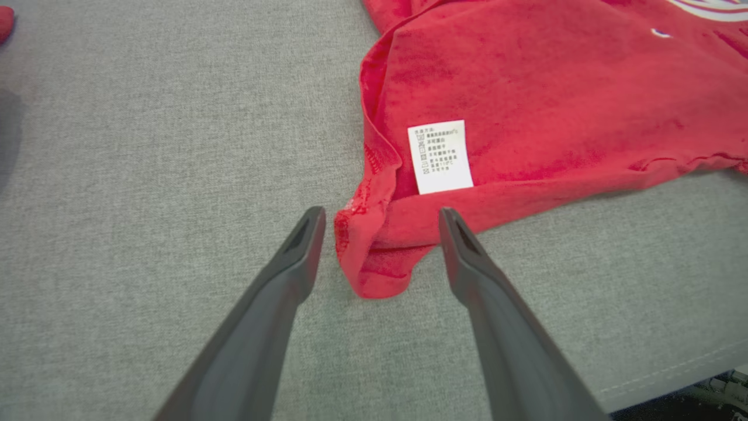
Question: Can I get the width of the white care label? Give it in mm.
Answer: 26 millimetres

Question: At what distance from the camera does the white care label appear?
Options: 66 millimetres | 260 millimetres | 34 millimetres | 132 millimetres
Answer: 132 millimetres

